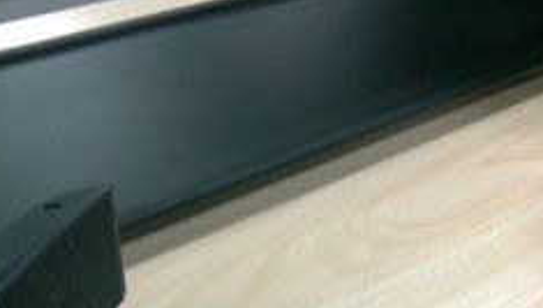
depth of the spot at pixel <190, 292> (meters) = 0.169
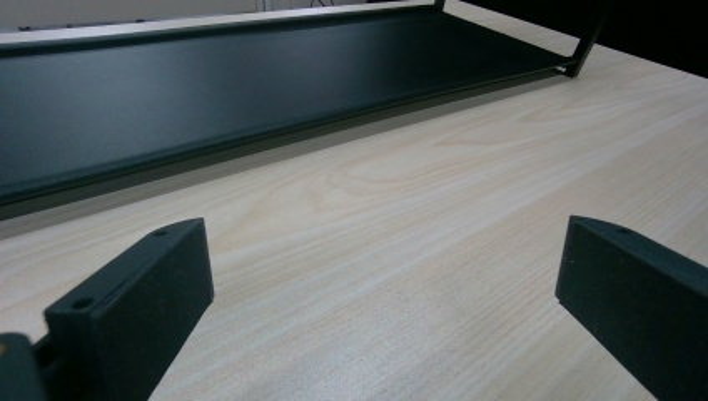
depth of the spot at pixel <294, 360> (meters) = 0.109
